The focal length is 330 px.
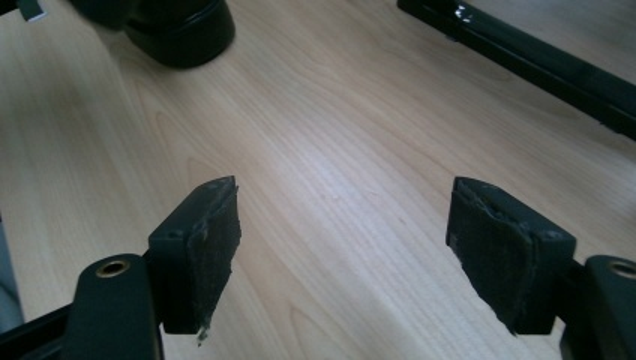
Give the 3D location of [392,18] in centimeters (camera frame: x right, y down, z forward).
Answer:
(6.7, -14.3, 28.8)

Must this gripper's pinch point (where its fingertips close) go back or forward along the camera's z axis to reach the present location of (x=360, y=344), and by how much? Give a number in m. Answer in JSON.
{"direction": "forward", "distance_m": 0.052}

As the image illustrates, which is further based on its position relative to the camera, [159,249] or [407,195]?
[407,195]

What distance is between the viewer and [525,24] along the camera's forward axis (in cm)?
26.9

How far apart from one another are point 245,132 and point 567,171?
8.41 inches

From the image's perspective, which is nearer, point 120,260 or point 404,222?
point 120,260

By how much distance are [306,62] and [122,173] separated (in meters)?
0.166

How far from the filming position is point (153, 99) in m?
0.268

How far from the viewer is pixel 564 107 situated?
0.224m

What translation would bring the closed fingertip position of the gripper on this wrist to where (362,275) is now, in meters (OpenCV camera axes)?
(0.016, 0.047, 0.069)

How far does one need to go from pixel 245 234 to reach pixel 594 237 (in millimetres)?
198

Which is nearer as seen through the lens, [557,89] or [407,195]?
[407,195]

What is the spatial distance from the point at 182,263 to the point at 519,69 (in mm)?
266

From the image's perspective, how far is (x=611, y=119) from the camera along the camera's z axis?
0.209 meters

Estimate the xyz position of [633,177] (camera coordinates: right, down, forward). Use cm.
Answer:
(18.9, -0.1, 19.3)

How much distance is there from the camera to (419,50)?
26.5 centimetres

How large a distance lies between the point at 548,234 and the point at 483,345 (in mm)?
124

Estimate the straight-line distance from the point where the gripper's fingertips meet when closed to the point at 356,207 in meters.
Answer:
0.091

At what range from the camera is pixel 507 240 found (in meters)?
0.071

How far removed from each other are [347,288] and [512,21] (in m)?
0.259

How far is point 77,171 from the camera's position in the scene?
0.239 m

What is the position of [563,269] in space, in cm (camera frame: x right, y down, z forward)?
(4.9, 1.8, 6.4)

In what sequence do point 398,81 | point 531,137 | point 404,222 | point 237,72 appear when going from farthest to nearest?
point 237,72
point 398,81
point 531,137
point 404,222

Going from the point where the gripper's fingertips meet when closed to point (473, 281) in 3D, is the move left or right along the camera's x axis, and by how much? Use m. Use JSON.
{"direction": "right", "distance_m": 0.032}

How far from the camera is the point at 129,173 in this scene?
233 mm

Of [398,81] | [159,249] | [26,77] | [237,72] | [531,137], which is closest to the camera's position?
[159,249]

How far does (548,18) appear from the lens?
269mm
